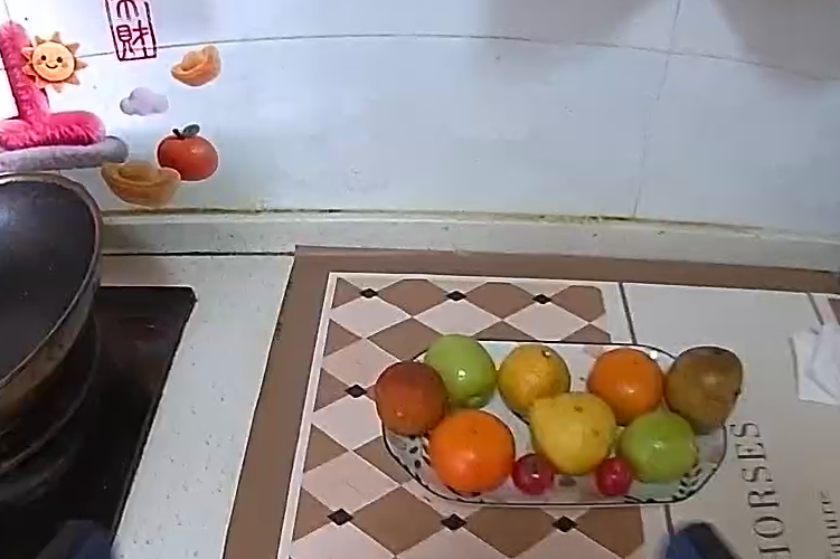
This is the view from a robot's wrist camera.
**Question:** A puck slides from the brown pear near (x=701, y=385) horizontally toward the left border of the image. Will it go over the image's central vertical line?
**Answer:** Yes

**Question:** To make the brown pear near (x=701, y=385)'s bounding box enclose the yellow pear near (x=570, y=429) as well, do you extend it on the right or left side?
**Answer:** Left

